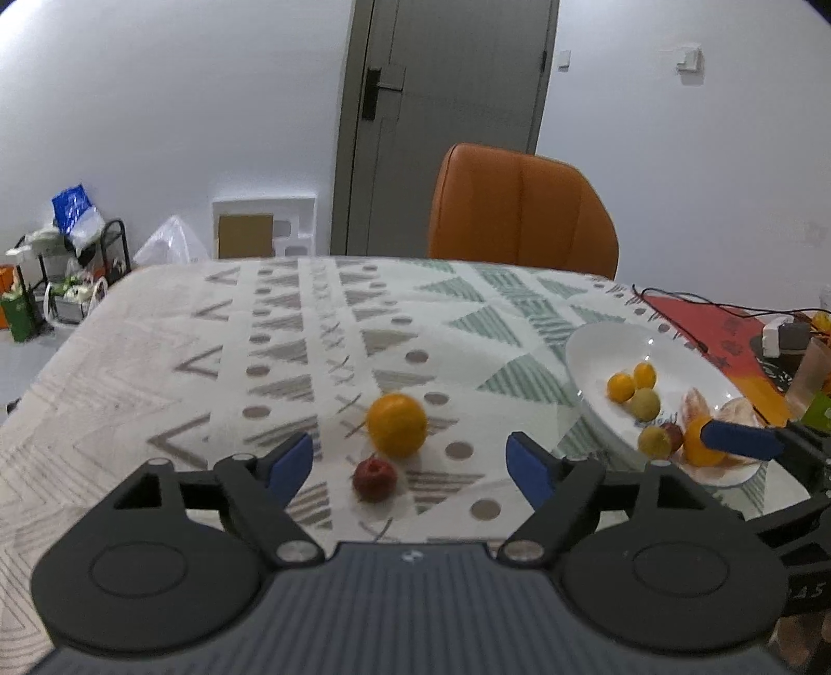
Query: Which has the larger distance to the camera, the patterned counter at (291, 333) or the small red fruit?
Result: the patterned counter
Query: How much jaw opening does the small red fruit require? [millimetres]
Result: roughly 25 mm
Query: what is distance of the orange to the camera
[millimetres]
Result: roughly 215 mm
